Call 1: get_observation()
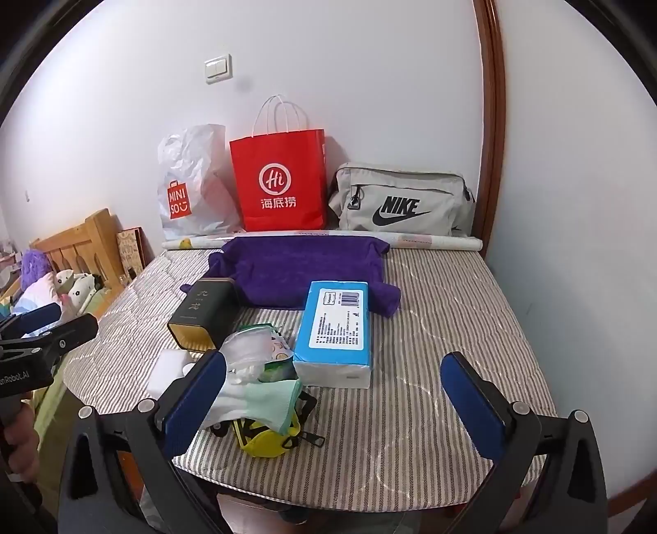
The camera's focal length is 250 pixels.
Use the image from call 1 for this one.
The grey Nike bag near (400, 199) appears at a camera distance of 573 millimeters.
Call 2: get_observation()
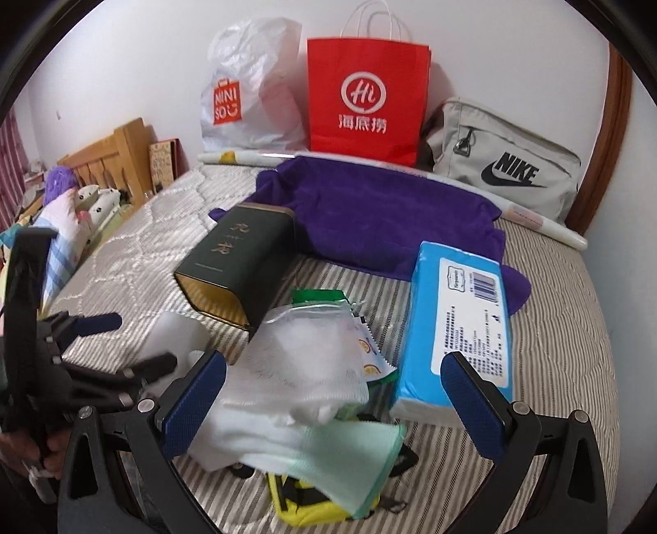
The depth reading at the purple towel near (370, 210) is 358 millimeters.
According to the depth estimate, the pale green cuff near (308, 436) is 129 millimeters from the camera.
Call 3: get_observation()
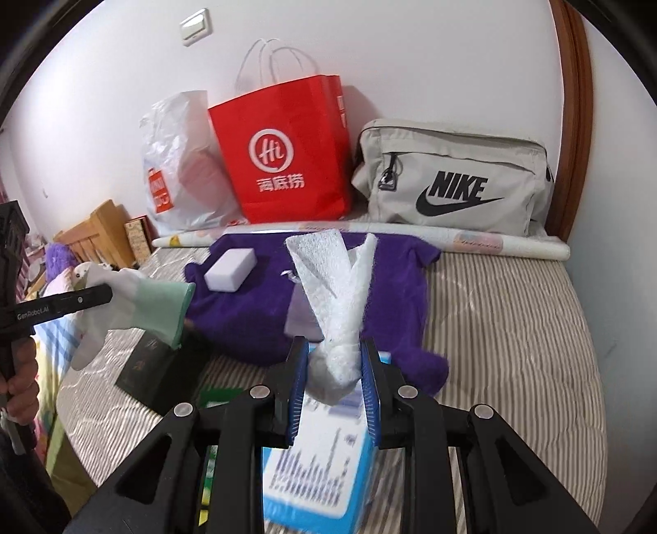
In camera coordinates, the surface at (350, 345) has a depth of 109 millimeters.
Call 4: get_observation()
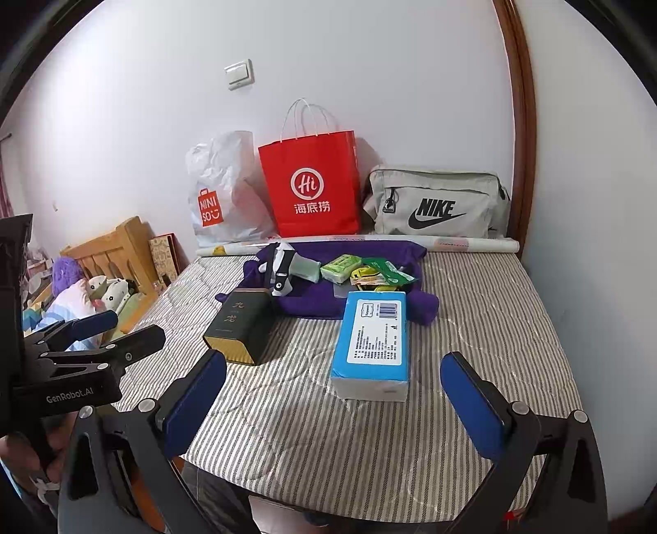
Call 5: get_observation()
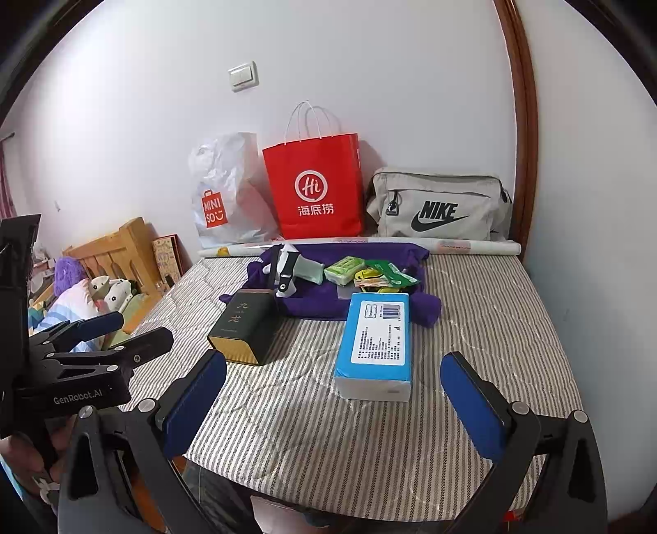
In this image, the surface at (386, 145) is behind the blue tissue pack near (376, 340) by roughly 310 millimeters.
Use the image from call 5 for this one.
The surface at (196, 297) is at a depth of 553 millimeters.
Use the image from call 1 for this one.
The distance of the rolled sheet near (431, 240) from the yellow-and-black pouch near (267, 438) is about 532 millimeters.
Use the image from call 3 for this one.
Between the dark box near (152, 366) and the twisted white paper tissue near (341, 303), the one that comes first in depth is the twisted white paper tissue.
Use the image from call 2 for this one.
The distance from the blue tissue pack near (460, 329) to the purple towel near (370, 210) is 239 millimeters.
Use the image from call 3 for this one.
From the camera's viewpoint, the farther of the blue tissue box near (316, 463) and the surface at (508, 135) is the surface at (508, 135).
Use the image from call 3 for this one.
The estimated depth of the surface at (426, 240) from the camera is 357 millimeters.
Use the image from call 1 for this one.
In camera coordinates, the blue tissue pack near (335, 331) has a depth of 309 millimeters.
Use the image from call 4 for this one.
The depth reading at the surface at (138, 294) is 1002 millimeters.
